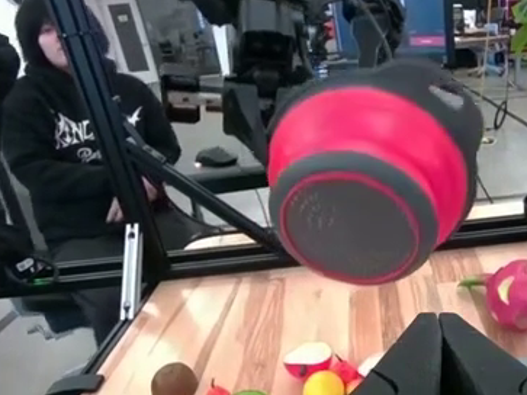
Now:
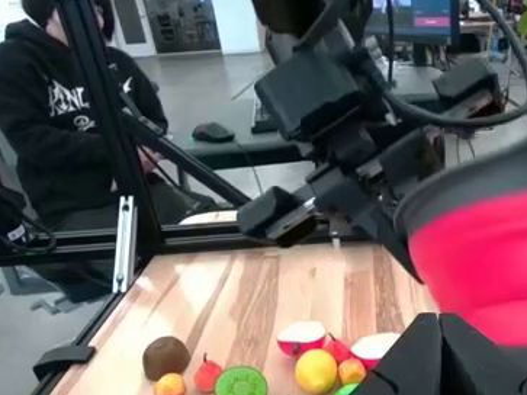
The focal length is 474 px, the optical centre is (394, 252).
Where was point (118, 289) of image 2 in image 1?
[125, 317]
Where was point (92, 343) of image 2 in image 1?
[100, 371]
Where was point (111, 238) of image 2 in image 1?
[116, 266]
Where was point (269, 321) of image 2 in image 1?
[275, 344]
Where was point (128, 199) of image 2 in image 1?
[134, 227]
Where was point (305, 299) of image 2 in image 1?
[311, 320]
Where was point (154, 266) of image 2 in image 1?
[160, 292]
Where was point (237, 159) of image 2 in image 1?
[239, 182]
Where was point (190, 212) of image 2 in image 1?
[195, 237]
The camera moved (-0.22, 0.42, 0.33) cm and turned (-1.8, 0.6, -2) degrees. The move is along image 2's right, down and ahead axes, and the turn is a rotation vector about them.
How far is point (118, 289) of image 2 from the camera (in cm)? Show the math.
Match in image 1: (125, 317)
Lens distortion: small
Without the rotation = (125, 317) rotated by (1.8, -0.6, 2) degrees = (118, 293)
Parallax in y = 293 - 289 = 4 px, too small to triangulate
Estimated depth ~ 68.4 cm
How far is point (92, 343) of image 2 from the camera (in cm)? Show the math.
Match in image 1: (100, 371)
Lens distortion: small
Without the rotation = (100, 371) rotated by (1.8, -0.6, 2) degrees = (91, 346)
Parallax in y = 346 - 343 = 3 px, too small to triangulate
Estimated depth ~ 58.1 cm
